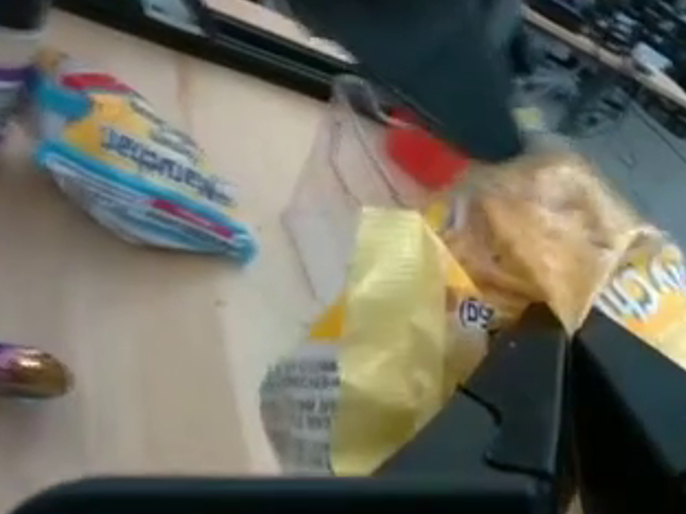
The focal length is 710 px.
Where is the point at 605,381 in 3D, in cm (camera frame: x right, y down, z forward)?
(2.9, 1.4, 7.5)

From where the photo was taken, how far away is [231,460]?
34.7 centimetres

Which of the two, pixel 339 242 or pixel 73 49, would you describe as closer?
pixel 339 242

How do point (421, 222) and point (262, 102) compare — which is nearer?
point (421, 222)

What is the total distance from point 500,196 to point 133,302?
0.32 meters

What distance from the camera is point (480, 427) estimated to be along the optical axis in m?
0.07

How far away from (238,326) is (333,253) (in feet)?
0.26

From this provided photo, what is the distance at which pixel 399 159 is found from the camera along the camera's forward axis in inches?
26.50

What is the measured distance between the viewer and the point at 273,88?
2.194ft

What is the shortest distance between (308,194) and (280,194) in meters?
0.06

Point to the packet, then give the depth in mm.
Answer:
(440,284), 104 mm

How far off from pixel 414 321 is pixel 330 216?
355mm

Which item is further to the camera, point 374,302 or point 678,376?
point 374,302

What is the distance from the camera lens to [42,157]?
371mm

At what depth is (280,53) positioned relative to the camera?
69.3 cm

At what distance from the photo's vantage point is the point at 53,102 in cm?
38.0

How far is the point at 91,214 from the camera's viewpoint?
404 millimetres

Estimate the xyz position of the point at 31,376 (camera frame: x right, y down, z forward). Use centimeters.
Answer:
(-12.0, 4.7, 31.5)
